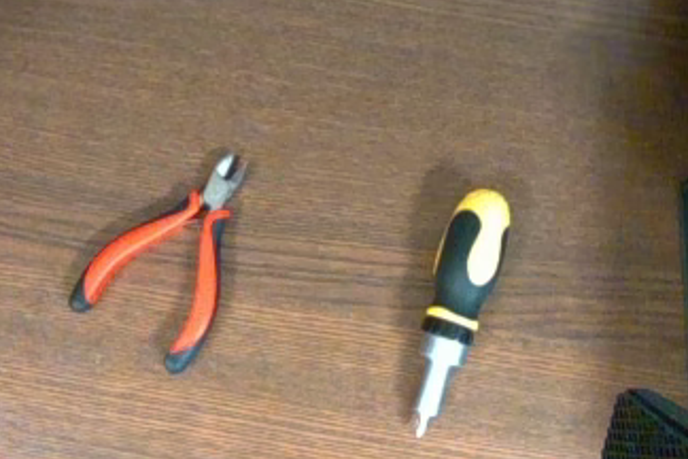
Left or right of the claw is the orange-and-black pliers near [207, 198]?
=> left
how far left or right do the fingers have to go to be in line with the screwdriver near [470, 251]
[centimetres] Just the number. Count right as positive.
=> 8.7
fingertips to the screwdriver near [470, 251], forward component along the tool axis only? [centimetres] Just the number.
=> 20.4
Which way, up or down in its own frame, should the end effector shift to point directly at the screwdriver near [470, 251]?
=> down
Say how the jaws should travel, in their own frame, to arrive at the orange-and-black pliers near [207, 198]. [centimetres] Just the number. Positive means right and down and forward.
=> [-3.9, 8.6, 23.8]
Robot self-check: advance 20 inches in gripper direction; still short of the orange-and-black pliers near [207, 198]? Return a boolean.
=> False
